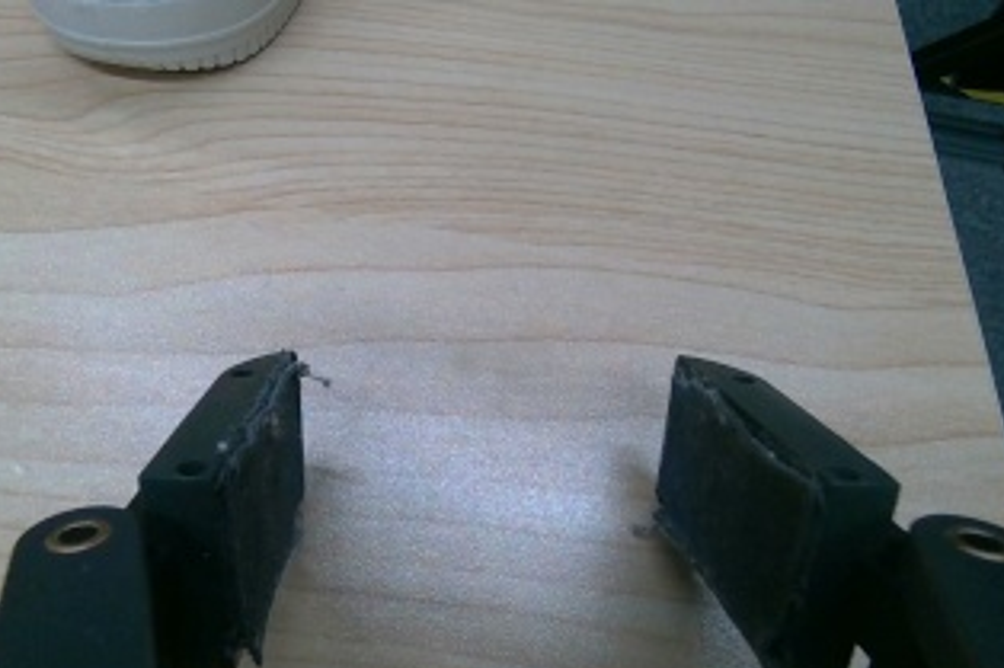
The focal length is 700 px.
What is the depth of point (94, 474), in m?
0.109
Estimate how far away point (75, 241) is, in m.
0.132
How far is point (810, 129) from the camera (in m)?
0.149
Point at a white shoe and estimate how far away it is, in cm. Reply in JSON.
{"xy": [129, 33], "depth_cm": 14.7}
